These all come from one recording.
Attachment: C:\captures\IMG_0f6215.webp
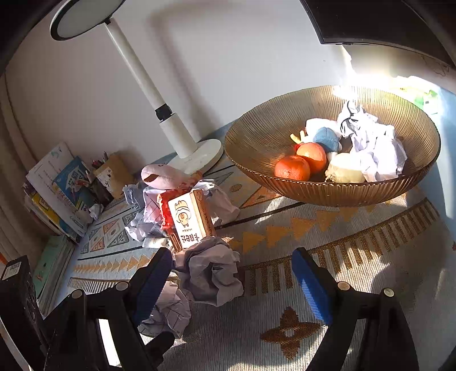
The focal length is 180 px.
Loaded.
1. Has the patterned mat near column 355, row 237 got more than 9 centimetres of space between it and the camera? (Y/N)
Y
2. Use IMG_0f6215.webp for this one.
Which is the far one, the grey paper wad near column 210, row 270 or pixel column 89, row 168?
pixel column 89, row 168
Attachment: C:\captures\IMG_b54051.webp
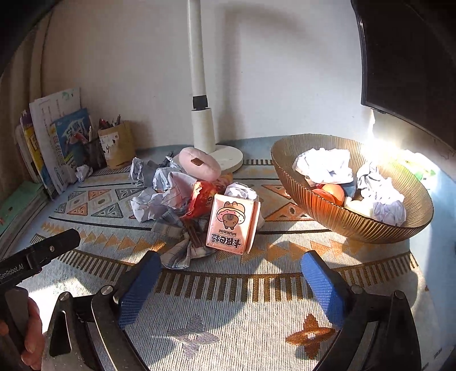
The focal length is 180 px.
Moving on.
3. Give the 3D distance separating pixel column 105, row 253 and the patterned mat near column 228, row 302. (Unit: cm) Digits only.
17.2
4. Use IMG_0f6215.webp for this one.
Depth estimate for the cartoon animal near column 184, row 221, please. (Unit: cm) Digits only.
17.7
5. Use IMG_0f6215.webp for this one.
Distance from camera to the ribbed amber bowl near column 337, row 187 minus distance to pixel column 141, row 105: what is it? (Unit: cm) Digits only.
-27.9
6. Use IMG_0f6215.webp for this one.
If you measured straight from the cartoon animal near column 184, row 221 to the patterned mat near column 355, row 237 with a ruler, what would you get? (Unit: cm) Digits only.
16.8
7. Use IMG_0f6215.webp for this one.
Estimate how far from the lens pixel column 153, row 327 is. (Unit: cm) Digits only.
12.1
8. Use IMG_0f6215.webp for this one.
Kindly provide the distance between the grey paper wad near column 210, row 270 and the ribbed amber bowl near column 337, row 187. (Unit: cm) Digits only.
10.2
